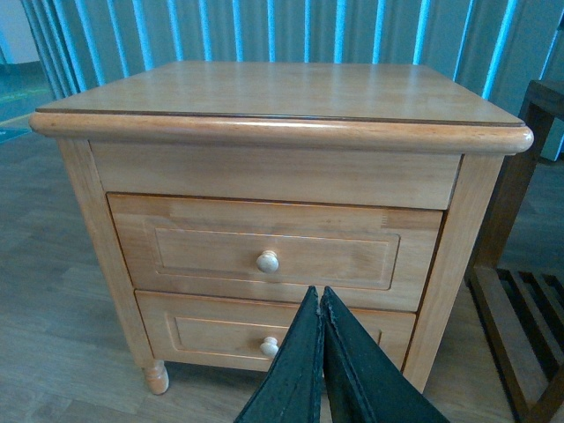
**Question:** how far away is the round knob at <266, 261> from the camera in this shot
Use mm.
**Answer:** 395 mm.

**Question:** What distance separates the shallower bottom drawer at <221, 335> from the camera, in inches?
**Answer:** 19.8 in.

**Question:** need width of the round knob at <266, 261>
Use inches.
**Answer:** 1.0 in.

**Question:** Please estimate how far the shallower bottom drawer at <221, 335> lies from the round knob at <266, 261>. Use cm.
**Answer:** 17.6 cm.

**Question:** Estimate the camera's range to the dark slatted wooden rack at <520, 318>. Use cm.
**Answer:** 72.3 cm.

